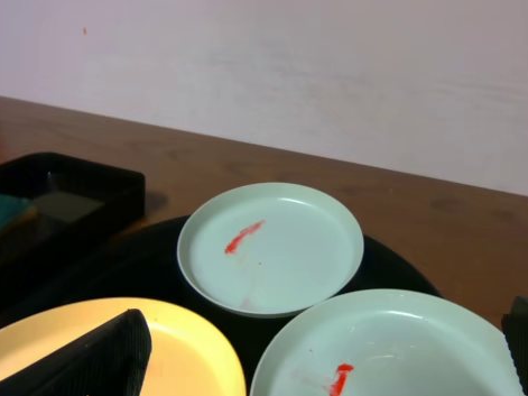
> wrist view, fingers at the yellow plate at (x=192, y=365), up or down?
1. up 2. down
2. down
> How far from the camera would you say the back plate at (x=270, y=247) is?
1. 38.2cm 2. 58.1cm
1. 38.2cm
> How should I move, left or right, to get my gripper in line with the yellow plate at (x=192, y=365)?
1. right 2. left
2. left
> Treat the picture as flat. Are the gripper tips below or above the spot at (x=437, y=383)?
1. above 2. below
1. above
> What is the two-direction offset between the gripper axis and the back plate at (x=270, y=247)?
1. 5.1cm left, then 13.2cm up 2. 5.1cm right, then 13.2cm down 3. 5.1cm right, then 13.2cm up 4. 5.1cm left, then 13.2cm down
4. 5.1cm left, then 13.2cm down
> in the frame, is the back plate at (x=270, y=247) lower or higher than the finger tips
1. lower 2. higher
2. higher
